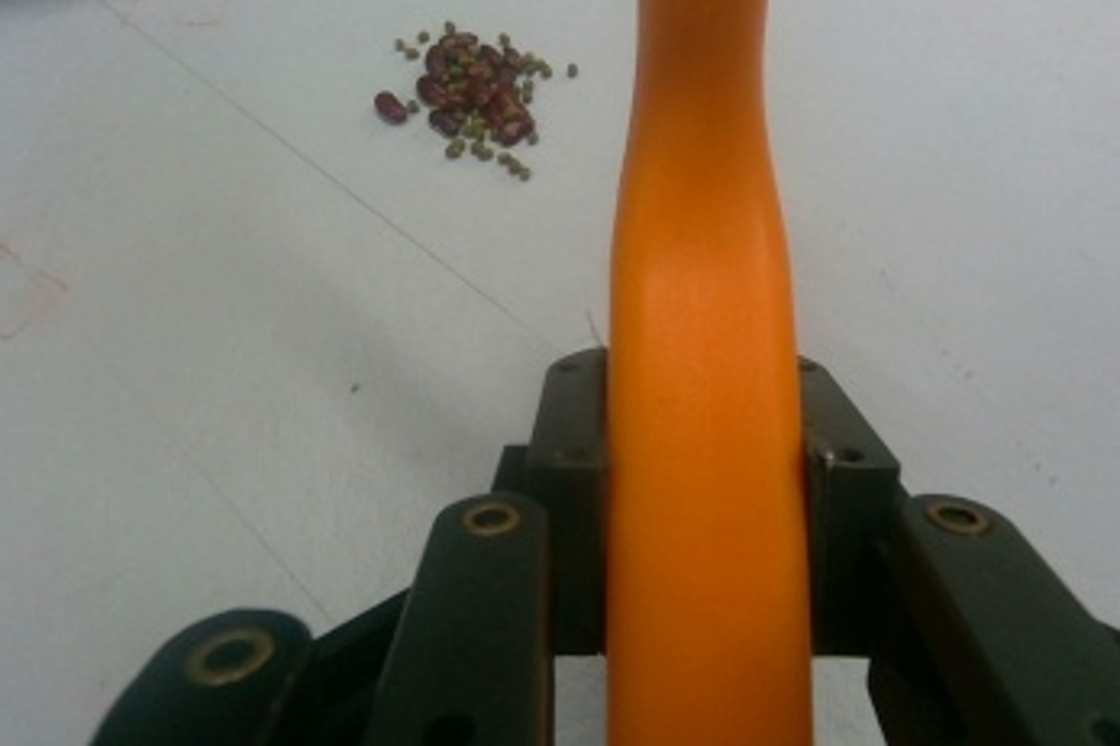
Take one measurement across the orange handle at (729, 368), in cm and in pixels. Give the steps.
True size ≈ 2.2 cm
Edge pixels: (611, 368), (795, 368)
Size in the image = 795 - 611 = 184 px
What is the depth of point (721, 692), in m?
0.07
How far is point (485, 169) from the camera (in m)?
0.25
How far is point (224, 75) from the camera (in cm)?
27.8
